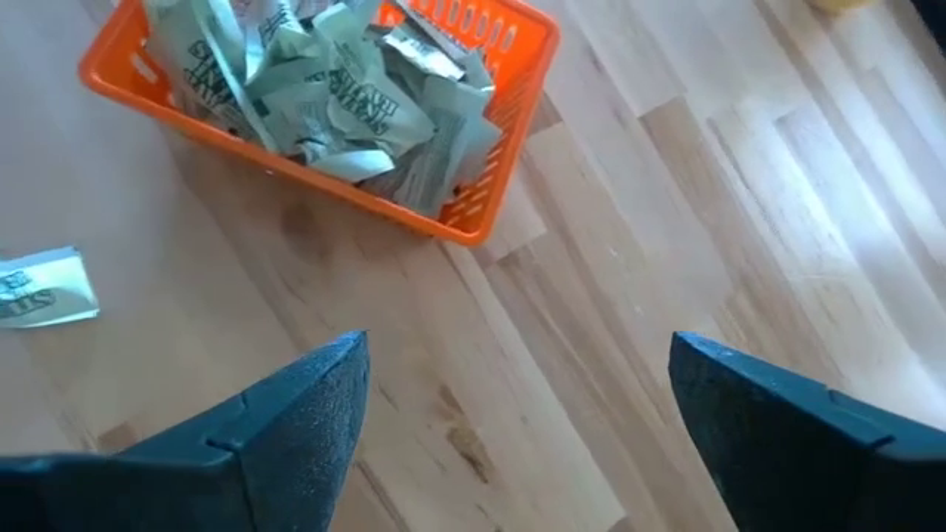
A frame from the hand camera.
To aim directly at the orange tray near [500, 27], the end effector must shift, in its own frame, up.
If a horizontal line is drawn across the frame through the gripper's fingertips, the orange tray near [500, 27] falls above it.
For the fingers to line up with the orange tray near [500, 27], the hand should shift 2 mm to the left.
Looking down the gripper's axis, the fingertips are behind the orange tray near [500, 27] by 144 mm.
